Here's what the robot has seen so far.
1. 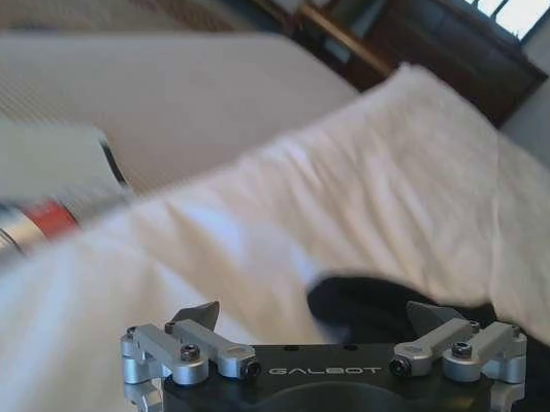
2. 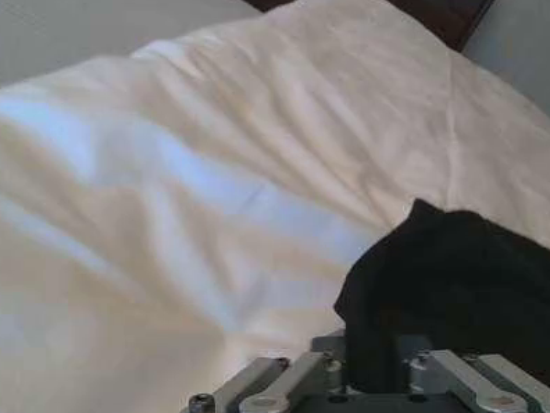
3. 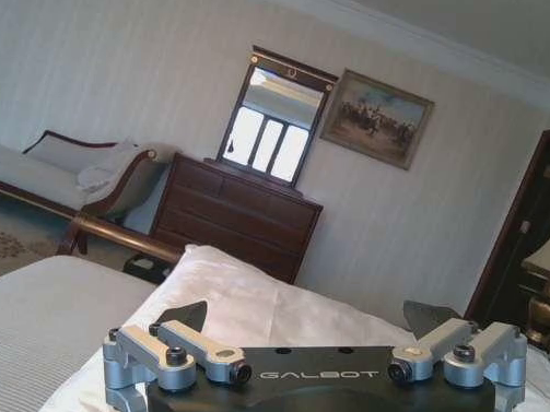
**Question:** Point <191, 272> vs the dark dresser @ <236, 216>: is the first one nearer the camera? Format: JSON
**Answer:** {"result": true}

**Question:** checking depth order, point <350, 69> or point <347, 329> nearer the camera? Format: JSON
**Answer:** {"result": "point <347, 329>"}

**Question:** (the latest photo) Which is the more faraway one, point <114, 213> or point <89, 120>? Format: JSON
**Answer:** {"result": "point <89, 120>"}

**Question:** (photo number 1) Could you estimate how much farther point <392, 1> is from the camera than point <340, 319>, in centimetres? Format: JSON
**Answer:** {"result_cm": 245.7}

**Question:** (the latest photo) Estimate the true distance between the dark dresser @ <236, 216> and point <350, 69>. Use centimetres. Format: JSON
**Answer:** {"result_cm": 155.9}

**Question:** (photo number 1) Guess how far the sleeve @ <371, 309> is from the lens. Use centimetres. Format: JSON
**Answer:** {"result_cm": 28.6}

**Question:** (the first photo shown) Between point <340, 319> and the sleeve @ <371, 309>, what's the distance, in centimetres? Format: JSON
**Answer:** {"result_cm": 2.4}

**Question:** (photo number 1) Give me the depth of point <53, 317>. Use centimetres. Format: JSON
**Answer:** {"result_cm": 20.6}

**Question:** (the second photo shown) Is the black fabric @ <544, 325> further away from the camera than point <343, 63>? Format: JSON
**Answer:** {"result": false}

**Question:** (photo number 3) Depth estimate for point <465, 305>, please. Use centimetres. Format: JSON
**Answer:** {"result_cm": 372.0}

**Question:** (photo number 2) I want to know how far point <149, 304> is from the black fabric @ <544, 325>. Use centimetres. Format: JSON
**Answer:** {"result_cm": 23.7}

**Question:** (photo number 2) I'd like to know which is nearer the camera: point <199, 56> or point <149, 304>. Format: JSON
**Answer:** {"result": "point <149, 304>"}

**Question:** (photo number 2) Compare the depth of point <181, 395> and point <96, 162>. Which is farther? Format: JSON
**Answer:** {"result": "point <96, 162>"}

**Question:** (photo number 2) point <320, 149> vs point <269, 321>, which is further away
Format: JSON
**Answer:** {"result": "point <320, 149>"}

